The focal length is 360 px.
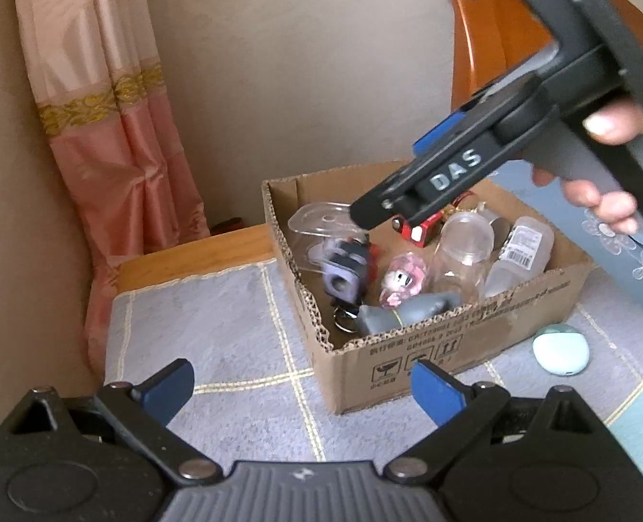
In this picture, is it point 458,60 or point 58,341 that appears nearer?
point 58,341

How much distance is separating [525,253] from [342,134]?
0.752 m

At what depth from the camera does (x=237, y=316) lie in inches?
12.36

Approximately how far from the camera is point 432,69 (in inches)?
33.81

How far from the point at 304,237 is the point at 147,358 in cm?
17.5

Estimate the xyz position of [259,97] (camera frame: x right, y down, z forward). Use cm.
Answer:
(-14.9, -40.6, 81.3)

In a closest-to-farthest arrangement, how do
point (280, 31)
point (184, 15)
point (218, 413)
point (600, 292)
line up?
point (218, 413)
point (600, 292)
point (184, 15)
point (280, 31)

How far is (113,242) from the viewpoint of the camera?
0.591m

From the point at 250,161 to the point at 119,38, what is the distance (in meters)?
0.529

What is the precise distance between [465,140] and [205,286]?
29.4cm

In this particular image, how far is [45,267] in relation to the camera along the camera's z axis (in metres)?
0.452

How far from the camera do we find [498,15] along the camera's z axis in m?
0.658

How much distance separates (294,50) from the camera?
76.3cm

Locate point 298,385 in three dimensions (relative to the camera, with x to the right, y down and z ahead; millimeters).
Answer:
(-17, 93, 258)

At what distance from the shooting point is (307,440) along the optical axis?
0.728 ft

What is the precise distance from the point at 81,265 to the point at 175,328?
1.407ft

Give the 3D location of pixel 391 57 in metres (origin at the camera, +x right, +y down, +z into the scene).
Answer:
(0.189, -0.536, 0.821)

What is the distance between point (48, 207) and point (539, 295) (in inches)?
26.74

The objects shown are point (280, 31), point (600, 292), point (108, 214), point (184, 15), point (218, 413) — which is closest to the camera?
point (218, 413)

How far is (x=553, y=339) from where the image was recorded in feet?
0.829

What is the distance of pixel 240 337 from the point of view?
293 millimetres

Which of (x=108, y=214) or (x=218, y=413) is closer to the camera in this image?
(x=218, y=413)
